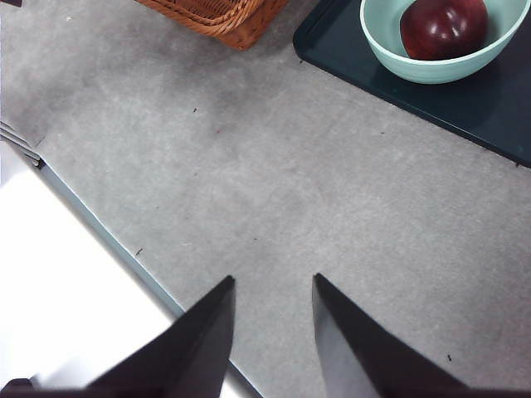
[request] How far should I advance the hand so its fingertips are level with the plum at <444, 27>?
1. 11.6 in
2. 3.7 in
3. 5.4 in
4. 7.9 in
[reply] 4
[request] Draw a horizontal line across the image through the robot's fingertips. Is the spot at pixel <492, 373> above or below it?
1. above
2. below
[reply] 2
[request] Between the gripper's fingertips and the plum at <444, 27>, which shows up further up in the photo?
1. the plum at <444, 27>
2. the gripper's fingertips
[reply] 1
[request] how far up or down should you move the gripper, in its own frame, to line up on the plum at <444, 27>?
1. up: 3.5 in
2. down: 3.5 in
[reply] 1
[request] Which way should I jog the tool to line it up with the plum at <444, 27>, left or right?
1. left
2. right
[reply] 2
